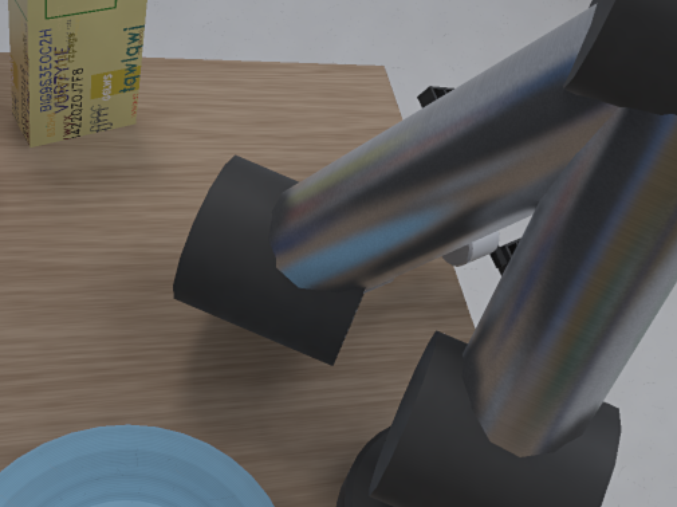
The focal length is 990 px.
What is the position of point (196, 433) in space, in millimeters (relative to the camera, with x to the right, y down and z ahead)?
(-94, 120, 661)

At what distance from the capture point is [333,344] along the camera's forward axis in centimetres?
61.1

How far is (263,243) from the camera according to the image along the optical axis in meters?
0.60

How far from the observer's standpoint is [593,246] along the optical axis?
0.45m

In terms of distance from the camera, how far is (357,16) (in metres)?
2.10

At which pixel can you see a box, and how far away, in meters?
[77, 22], 0.707 meters

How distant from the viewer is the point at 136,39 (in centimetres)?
74.9

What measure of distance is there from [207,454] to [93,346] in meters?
0.12

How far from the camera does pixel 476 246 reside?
700 mm

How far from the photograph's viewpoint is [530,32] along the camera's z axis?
2.21 meters

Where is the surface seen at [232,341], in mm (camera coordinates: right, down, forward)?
(-76, 63, 712)

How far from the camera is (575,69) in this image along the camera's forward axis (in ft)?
1.40
